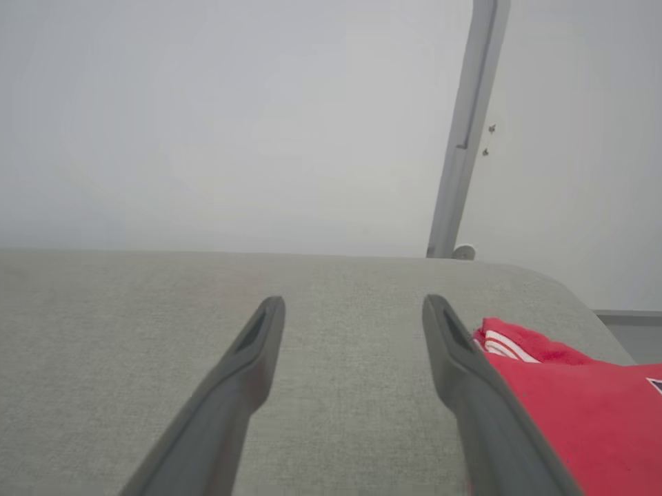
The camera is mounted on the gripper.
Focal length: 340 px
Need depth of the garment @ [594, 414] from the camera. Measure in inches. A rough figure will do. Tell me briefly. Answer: The camera is 8 in from the garment @ [594, 414].
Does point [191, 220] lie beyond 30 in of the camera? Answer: No
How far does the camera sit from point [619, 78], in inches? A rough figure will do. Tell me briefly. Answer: 20 in.
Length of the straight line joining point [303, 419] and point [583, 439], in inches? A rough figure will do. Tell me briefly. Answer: Around 7 in, point to point.
